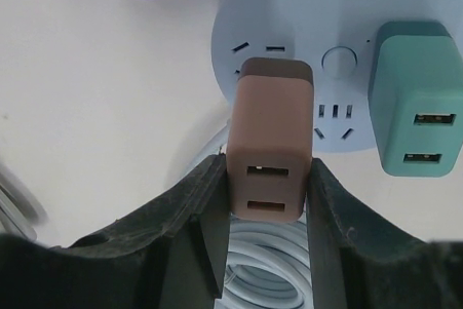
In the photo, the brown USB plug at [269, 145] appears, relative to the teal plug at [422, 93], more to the left.
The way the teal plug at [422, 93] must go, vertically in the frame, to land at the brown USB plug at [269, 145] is down.
